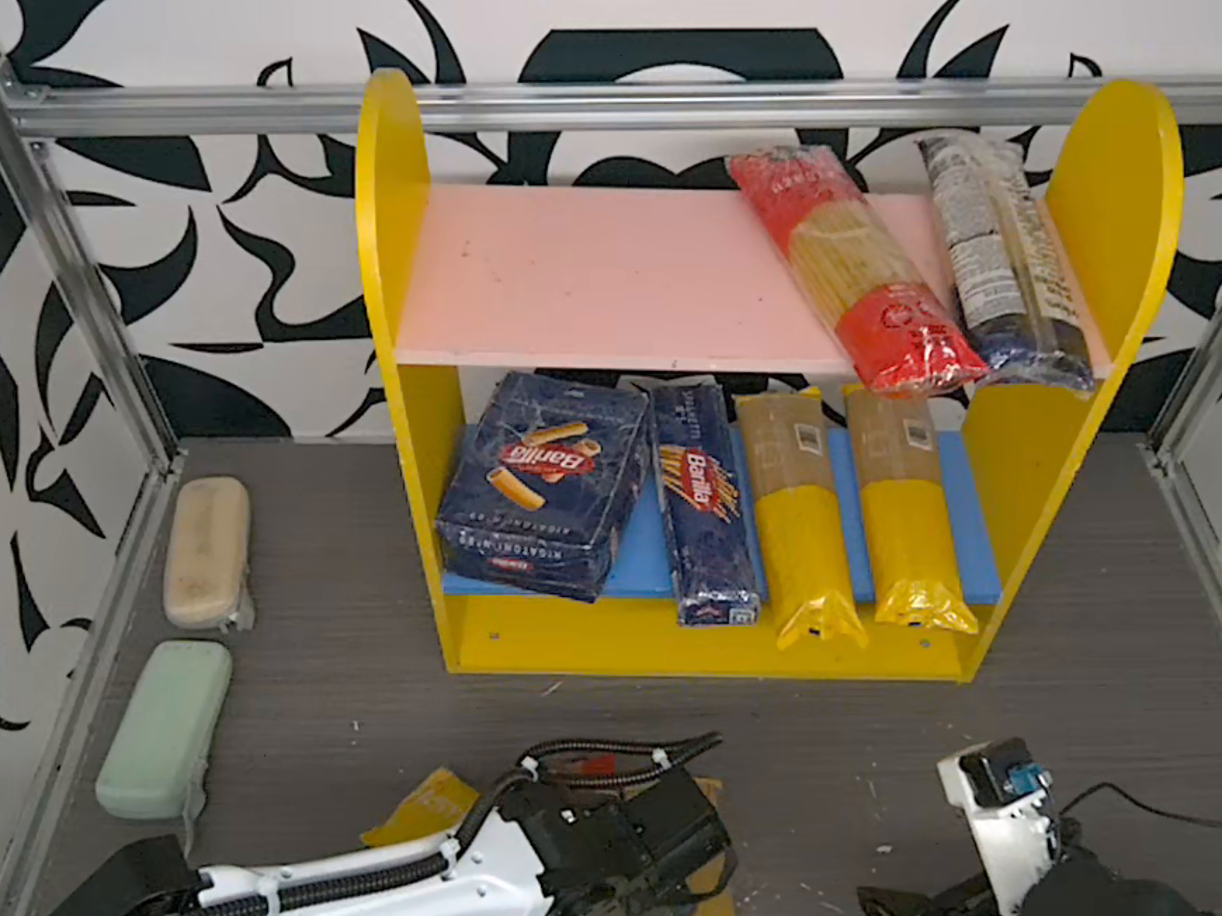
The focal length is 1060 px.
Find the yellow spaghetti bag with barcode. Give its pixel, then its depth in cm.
(912, 516), 94.9 cm
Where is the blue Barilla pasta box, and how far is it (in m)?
(537, 465), 0.926 m
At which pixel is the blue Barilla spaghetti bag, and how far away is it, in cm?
(711, 530), 91.6 cm
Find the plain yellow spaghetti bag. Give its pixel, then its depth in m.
(781, 432), 1.007 m
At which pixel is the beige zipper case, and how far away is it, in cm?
(207, 559), 107.8 cm
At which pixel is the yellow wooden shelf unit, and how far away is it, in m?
(1135, 201), 0.663 m
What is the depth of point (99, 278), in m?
1.094
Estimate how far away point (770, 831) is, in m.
0.931
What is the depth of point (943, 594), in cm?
88.0
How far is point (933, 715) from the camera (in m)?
1.005
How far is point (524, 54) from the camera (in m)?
0.934
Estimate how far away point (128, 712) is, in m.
0.969
